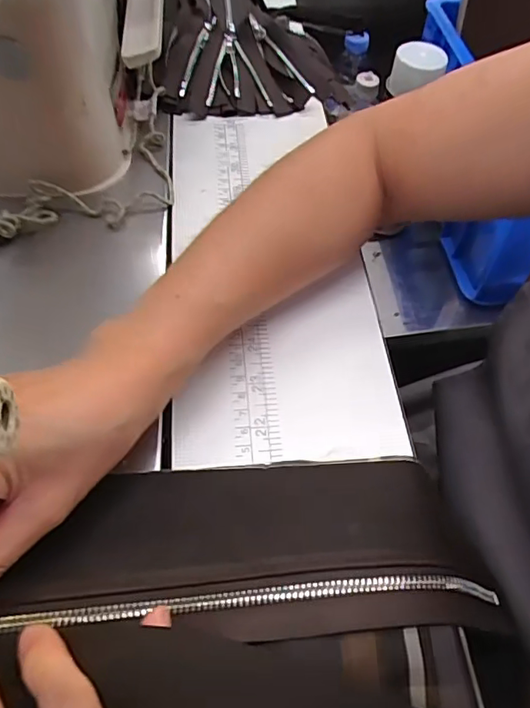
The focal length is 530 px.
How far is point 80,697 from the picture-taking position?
177mm

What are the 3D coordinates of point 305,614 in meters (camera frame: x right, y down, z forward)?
(0.016, 0.105, 0.213)

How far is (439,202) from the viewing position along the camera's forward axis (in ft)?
0.972

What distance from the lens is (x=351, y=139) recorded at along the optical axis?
11.74 inches

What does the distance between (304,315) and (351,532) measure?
0.427ft

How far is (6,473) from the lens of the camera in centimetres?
19.8

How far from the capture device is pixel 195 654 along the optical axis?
200mm

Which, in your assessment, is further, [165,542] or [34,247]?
[34,247]

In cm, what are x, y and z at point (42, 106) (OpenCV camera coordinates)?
(-12.7, -14.2, 30.9)

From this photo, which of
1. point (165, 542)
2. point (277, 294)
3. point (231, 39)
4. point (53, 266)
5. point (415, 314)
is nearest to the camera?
point (165, 542)

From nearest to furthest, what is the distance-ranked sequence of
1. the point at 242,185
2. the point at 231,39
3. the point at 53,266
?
1. the point at 53,266
2. the point at 242,185
3. the point at 231,39

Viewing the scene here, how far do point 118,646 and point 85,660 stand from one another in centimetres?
1.2

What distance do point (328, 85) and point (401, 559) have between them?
37.8 cm

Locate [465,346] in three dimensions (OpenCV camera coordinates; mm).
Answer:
(245, -9, 628)

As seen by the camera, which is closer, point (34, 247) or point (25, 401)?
point (25, 401)

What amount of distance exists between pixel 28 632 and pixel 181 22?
0.431 m

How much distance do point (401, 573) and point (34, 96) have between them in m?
0.313

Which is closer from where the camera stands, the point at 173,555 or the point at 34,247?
the point at 173,555

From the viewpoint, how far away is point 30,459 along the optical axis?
7.92 inches

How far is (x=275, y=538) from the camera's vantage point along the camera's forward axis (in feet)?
0.750

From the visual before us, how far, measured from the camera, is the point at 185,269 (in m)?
0.264

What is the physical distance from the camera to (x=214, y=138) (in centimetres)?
39.4

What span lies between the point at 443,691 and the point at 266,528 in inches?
3.58
